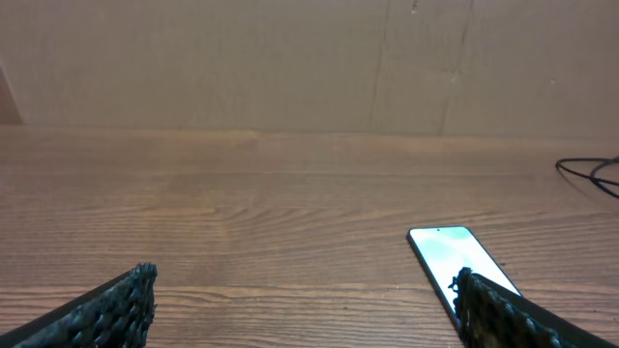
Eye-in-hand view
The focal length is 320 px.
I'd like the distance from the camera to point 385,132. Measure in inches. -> About 25.1 inches from the camera.
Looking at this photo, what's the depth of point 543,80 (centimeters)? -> 59.6 centimeters or so.
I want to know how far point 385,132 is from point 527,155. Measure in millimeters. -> I get 261 millimeters.
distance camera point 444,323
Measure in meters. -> Approximately 0.271 meters.
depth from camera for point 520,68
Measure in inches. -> The depth is 22.9 inches.
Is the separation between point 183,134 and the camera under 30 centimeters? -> No
